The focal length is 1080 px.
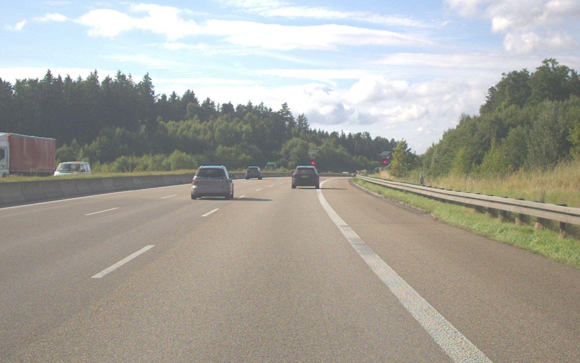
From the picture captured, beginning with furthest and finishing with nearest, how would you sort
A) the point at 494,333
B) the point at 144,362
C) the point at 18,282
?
the point at 18,282
the point at 494,333
the point at 144,362

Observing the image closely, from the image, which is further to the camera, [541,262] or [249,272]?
[541,262]

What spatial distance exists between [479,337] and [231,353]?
7.84ft

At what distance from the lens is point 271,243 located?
20.9m

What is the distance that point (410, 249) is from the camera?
19.6 meters

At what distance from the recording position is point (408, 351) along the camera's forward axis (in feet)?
29.2

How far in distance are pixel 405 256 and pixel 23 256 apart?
20.5 ft

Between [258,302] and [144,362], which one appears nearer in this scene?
[144,362]

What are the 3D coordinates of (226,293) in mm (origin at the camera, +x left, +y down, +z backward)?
(744, 1304, -12729)

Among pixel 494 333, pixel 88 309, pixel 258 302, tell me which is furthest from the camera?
pixel 258 302

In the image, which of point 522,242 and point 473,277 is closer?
point 473,277

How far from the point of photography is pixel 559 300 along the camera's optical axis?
12242 millimetres

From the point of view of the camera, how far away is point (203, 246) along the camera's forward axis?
1991 centimetres

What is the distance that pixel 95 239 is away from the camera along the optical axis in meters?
21.4

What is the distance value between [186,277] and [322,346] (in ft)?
18.6

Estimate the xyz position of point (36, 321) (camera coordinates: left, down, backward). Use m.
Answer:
(2.44, 1.33, -10.40)

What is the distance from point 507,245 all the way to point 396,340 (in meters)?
11.4

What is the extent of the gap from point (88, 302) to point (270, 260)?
5.57 meters

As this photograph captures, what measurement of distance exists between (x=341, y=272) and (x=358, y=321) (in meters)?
4.68

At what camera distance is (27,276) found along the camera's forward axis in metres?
14.4

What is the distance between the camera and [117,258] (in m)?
17.3

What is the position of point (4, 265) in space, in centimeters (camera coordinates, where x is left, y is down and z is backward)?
(425, 123, -1607)

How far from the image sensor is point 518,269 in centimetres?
1586
